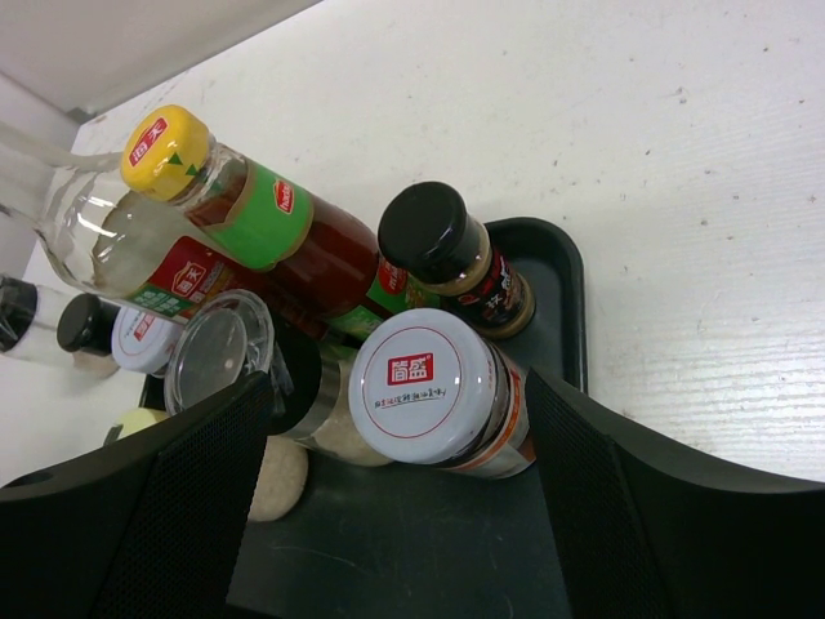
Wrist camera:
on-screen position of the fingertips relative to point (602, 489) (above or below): Above.
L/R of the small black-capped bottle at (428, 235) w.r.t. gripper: Right.
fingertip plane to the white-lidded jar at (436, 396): 2 centimetres.
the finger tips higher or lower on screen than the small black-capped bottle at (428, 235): Lower.
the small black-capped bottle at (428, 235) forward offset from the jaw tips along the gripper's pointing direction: 8 centimetres.
